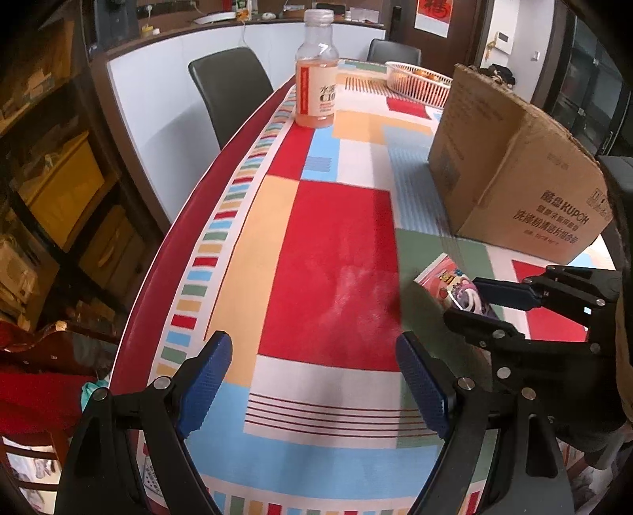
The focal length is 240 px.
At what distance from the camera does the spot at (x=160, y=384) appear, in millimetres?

Estimated at 69 mm.

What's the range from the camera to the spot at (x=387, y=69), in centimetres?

47.3 cm or so.

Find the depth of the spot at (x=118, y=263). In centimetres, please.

I'd estimate 77.2 cm.

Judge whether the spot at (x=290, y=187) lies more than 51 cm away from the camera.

No

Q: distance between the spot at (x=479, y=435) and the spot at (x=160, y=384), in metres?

I'd say 0.107 m.

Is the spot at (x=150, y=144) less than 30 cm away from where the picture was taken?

No

